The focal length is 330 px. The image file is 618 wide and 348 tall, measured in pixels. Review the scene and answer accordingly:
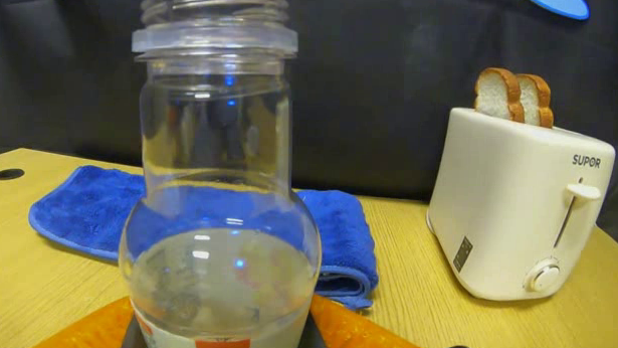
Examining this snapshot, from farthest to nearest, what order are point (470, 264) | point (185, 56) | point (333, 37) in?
point (333, 37)
point (470, 264)
point (185, 56)

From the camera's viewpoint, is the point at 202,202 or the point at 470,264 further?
the point at 470,264

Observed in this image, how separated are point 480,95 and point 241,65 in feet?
1.071

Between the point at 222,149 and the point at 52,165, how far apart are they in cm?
55.9

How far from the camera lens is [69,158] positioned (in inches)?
18.47

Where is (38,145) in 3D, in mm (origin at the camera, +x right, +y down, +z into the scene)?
(-529, -58, 466)

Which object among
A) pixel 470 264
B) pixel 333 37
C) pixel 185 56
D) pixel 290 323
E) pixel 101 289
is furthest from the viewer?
pixel 333 37

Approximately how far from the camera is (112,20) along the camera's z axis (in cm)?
35.3

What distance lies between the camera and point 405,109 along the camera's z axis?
392mm

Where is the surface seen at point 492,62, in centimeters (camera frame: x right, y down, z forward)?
(25.6, -15.5, 35.2)

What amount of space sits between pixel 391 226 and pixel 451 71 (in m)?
0.230

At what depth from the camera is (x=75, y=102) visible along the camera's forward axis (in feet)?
1.379

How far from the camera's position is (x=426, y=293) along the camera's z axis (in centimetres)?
25.1

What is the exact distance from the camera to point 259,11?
0.211 feet

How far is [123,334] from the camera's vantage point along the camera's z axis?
0.089 meters

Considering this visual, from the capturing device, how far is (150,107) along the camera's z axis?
6.7cm

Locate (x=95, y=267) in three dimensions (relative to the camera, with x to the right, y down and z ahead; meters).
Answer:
(-0.174, 0.095, 0.217)

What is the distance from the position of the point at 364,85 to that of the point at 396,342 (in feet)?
1.132

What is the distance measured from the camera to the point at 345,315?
122mm

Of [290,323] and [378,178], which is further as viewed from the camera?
[378,178]

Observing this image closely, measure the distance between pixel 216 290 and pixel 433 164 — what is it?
1.331 feet

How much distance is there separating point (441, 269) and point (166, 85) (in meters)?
0.310

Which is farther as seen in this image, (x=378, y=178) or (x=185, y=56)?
(x=378, y=178)
